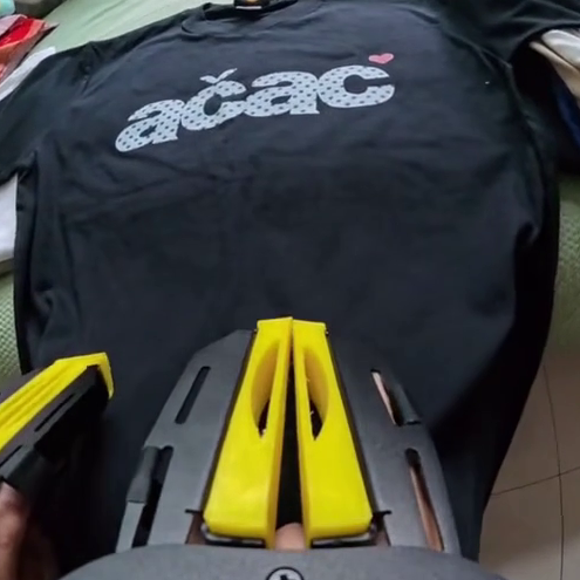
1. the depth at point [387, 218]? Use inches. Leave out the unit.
10
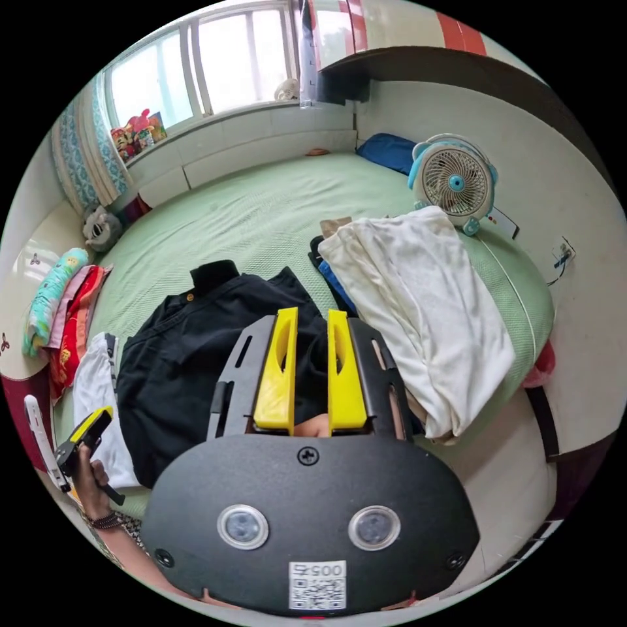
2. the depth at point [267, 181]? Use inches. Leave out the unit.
33
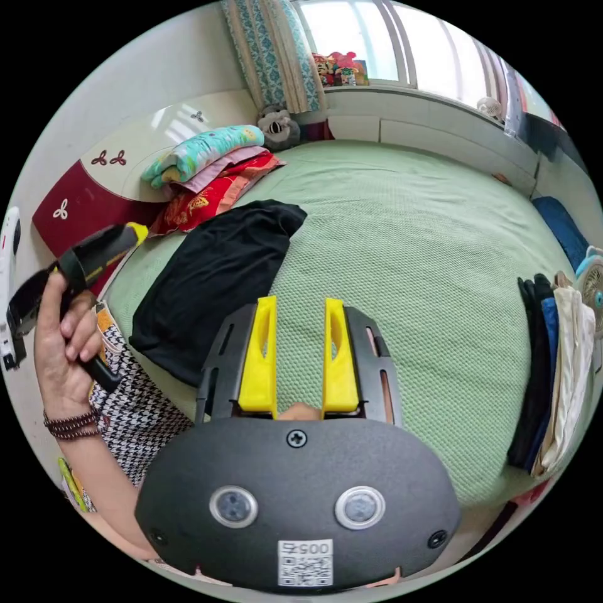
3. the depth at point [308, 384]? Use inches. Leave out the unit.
10
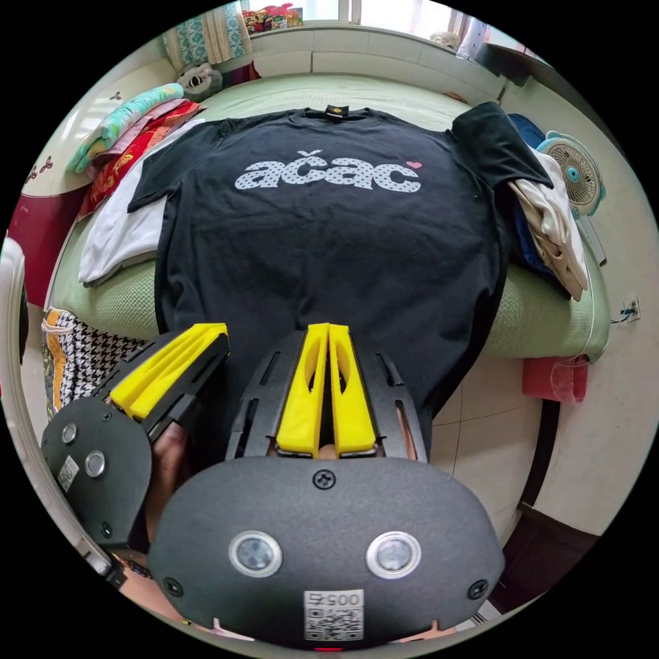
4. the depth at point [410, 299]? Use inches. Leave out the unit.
8
